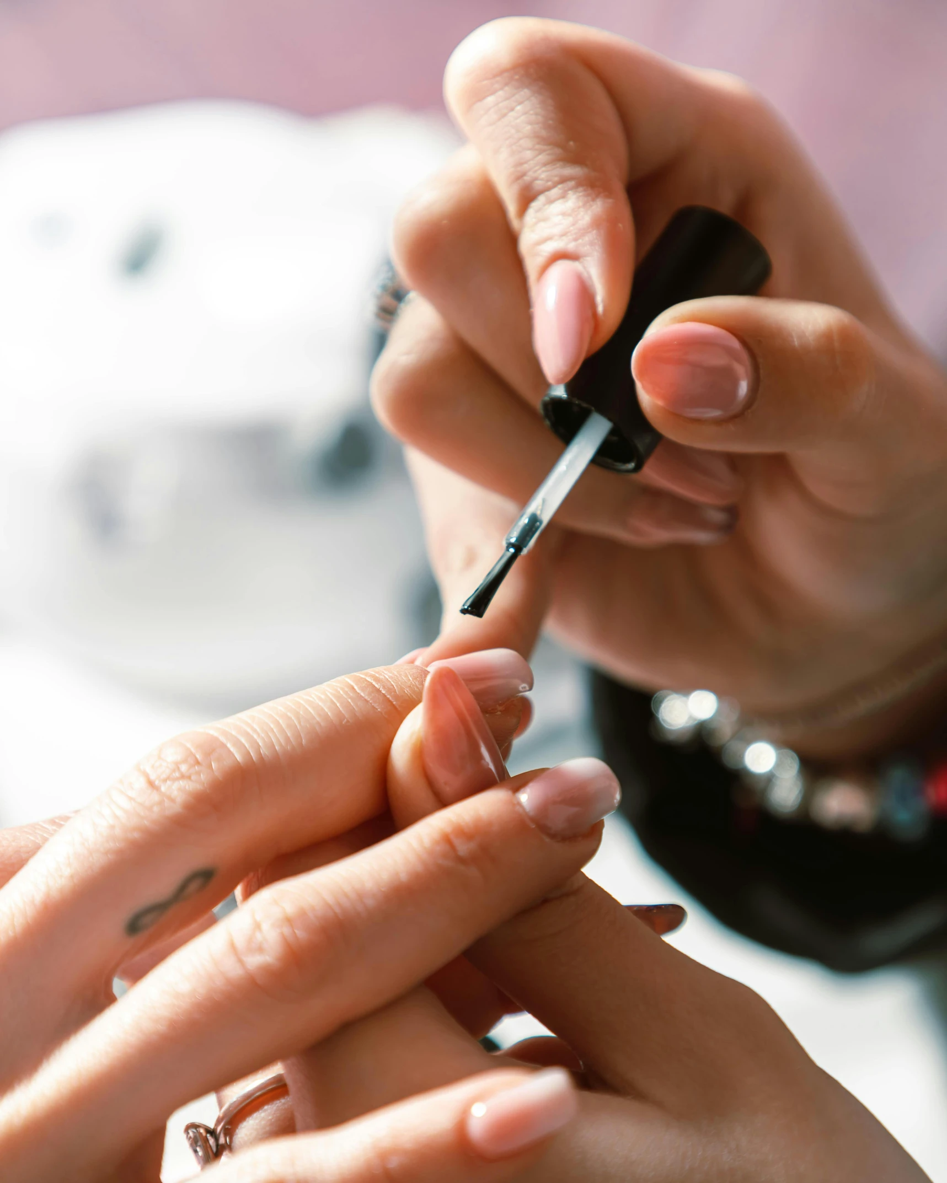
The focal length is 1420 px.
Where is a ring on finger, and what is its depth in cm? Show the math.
Position in the image: (229, 1119)
Edges: (193, 1154), (282, 1074)
Size in pixels = sqrt((282 - 193)^2 + (1154 - 1074)^2) = 120 px
Real size: about 1.4 cm
Depth = focal length * real size / size in pixels = 1420 * 1.4 / 120 = 16.6 cm
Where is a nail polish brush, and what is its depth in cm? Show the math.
Position in the image: (610, 380)
Edges: (467, 614), (727, 216)
Size in pixels = sqrt((727 - 467)^2 + (614 - 216)^2) = 475 px
Real size: about 6.4 cm
Depth = focal length * real size / size in pixels = 1420 * 6.4 / 475 = 19.1 cm
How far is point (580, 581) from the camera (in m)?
0.262
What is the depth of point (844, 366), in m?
0.181
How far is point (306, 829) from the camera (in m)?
0.164
